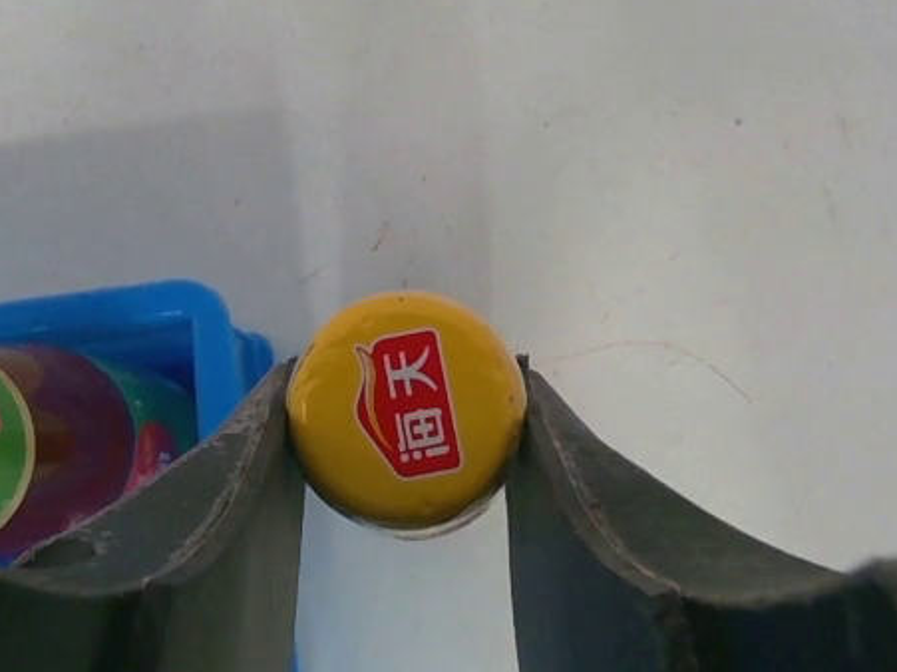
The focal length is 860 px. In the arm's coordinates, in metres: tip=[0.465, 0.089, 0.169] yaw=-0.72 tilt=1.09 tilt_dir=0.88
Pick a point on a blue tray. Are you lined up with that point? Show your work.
Blue tray: pixel (154, 327)
Going straight down, the gripper lands at: (407, 389)
Error right in the image ~ -0.074 m
Error up in the image ~ 0.023 m
Image right, in the arm's axes = (cos(yaw), sin(yaw)) = (cos(-0.72), sin(-0.72)) = (0.752, -0.659)
Image up, in the arm's axes = (-sin(yaw), cos(yaw)) = (0.659, 0.752)
Move = error right * image right + error up * image up = -0.074 * (0.752, -0.659) + 0.023 * (0.659, 0.752) = (-0.040, 0.066) m
Target = tip + move = (0.465, 0.089) + (-0.040, 0.066) = (0.425, 0.155) m
Length of the move = sqrt((-0.040)**2 + 0.066**2) = 0.077 m
Lined up (within 0.02 m)? 0.077 >= 0.02, so no
